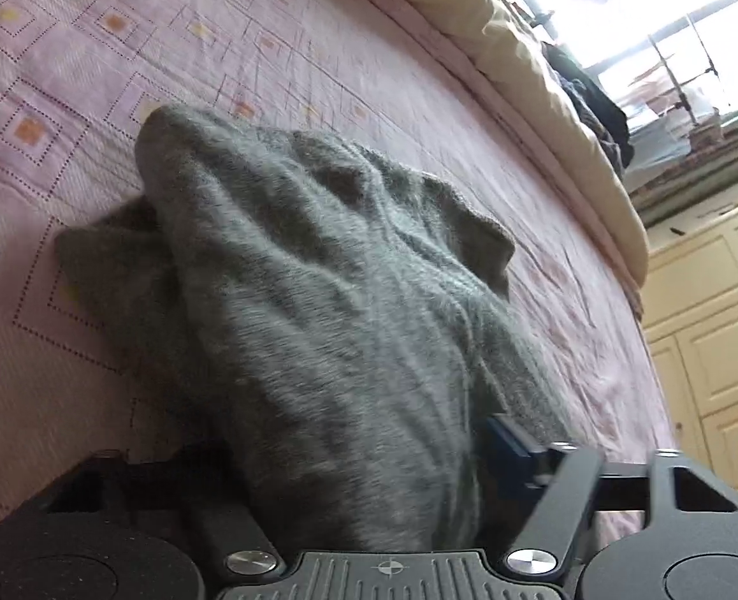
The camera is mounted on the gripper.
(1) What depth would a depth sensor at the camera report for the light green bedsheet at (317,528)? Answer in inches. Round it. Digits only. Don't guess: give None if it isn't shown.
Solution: None
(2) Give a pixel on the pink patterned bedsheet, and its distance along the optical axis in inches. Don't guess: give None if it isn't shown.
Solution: (13,80), 5 inches
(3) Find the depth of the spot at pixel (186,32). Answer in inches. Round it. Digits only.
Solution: 8
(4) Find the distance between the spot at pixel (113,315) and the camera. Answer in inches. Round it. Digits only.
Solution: 5
